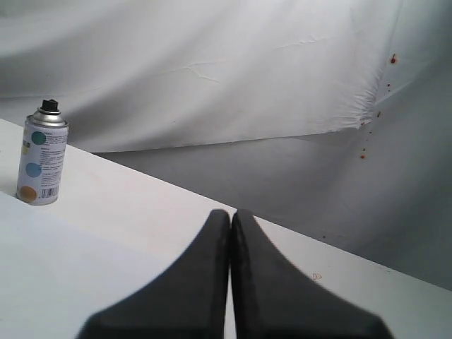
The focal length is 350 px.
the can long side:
0.16 metres
